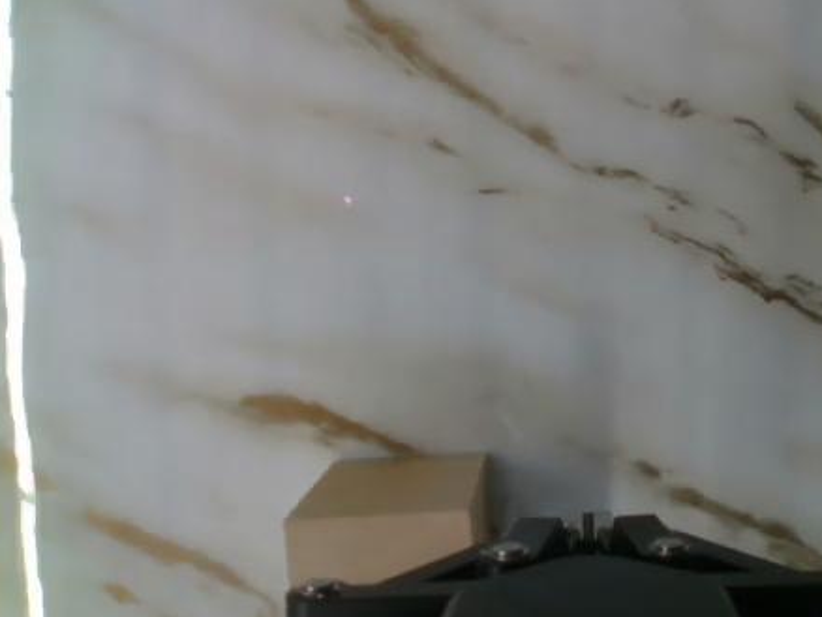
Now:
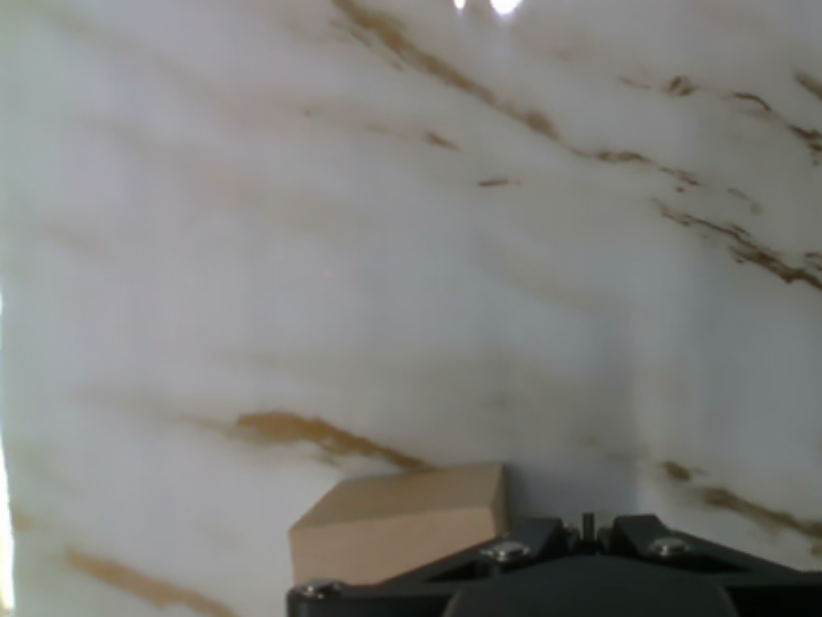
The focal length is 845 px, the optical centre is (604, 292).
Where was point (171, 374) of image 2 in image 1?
[182, 353]
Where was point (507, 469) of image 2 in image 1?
[490, 460]
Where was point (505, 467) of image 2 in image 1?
[488, 458]
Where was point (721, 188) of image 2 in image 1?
[712, 209]
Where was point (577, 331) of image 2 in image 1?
[565, 336]
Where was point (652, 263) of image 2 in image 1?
[640, 277]
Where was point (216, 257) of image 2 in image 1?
[227, 247]
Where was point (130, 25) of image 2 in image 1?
[148, 16]
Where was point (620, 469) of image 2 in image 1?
[597, 466]
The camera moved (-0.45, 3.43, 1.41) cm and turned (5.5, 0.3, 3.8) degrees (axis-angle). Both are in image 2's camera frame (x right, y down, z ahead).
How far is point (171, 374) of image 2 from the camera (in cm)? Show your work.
In image 1: (182, 353)
Lens distortion: small
With the camera's turn undone = (182, 353) rotated by (-5.5, -0.3, -3.8) degrees = (179, 464)
Disparity in y = 464 - 374 = 90 px
Pixels from centre = 464 - 292 = 172 px
Depth = (focal length * move down - pixels from centre * move ahead) / disparity = (845 * 3.43 - 172 * 1.41) / 90 = (2898.35 - 242.52) / 90 = 2655.83 / 90 = 29.5 cm
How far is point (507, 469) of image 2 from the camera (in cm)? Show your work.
In image 1: (490, 460)
Lens distortion: small
With the camera's turn undone = (490, 460) rotated by (-5.5, -0.3, -3.8) degrees = (497, 554)
Disparity in y = 554 - 469 = 85 px
Pixels from centre = 554 - 292 = 262 px
Depth = (focal length * move down - pixels from centre * move ahead) / disparity = (845 * 3.43 - 262 * 1.41) / 85 = (2898.35 - 369.42) / 85 = 2528.93 / 85 = 29.8 cm
